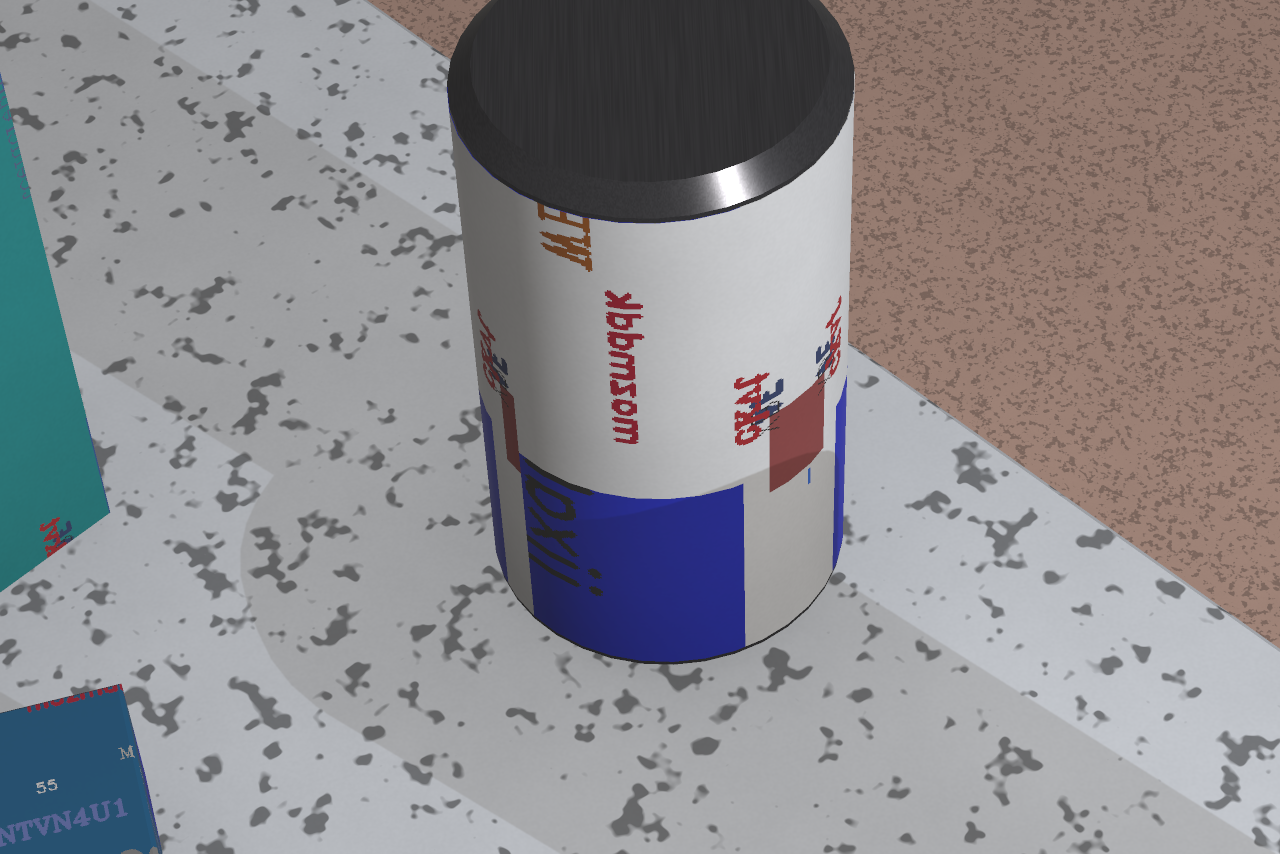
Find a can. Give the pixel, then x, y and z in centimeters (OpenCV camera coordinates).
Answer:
(659, 310), at (0.3, -1.9, 49.4)

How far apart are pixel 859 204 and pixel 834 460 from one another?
3.162 feet

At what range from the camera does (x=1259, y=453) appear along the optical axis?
139.2 centimetres

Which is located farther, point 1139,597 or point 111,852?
point 1139,597

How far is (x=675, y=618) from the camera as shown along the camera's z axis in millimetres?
554

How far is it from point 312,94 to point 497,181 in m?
0.20

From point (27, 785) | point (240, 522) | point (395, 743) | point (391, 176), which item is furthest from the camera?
point (391, 176)

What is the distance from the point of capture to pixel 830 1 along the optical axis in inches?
63.26

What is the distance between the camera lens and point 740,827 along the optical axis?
54.5cm

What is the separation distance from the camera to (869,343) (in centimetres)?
144.5

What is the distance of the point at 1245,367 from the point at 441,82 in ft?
2.69

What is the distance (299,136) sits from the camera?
667 mm

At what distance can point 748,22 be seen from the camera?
0.50 meters

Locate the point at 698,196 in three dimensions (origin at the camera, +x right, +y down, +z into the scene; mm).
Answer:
(9, -36, 479)

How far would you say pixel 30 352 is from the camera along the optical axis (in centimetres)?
55.5

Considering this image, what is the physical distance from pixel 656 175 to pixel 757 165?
16 millimetres

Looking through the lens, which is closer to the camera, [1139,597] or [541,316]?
[541,316]

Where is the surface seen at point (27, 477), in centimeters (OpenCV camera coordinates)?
(-11.3, 0.9, 57.2)
